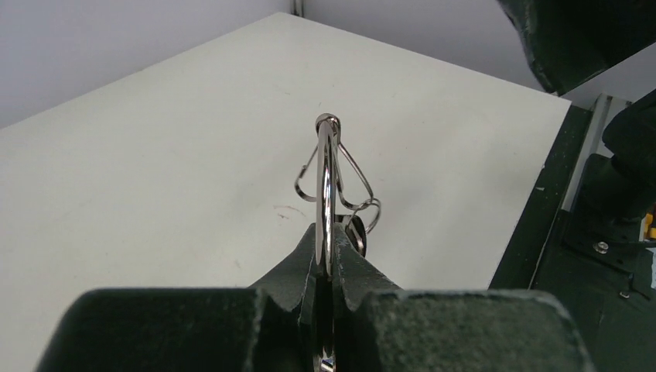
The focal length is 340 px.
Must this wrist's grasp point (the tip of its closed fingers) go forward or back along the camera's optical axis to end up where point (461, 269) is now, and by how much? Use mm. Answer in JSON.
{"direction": "forward", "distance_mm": 209}

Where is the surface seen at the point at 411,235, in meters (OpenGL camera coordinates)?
(0.092, -0.053, -0.389)

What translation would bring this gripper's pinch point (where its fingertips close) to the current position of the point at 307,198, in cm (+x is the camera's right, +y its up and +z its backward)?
(-2.9, 0.8, -27.4)

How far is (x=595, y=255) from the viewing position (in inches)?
14.42

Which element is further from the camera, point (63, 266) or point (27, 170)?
point (27, 170)

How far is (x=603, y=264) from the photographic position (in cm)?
36.4

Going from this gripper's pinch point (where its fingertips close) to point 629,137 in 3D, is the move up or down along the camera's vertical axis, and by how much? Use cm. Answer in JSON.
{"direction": "up", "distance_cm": 7.2}

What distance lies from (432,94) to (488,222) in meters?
0.29

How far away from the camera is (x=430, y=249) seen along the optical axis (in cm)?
37.6

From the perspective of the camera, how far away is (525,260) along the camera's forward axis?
37.5 cm

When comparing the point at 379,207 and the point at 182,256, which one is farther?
the point at 379,207

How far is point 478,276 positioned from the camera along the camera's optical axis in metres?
0.35

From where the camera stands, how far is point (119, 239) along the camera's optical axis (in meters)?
0.38

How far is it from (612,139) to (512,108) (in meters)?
0.23

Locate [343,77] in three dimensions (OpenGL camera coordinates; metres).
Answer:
(0.021, 0.213, -0.637)

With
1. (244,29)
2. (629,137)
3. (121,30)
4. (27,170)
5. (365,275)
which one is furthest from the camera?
(244,29)

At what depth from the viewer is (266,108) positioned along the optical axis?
0.56m

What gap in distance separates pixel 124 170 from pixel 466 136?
0.50 m

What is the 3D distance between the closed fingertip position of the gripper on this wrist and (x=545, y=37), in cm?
11.7

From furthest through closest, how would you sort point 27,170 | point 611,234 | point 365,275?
point 27,170, point 611,234, point 365,275

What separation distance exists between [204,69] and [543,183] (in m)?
0.62

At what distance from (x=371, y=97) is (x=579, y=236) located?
36.8cm

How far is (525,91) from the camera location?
1.984 ft

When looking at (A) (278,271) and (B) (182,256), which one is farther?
(B) (182,256)

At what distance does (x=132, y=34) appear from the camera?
613mm

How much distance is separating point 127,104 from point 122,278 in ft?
1.16

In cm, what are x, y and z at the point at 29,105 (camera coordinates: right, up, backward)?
(-49.1, 13.6, -53.7)
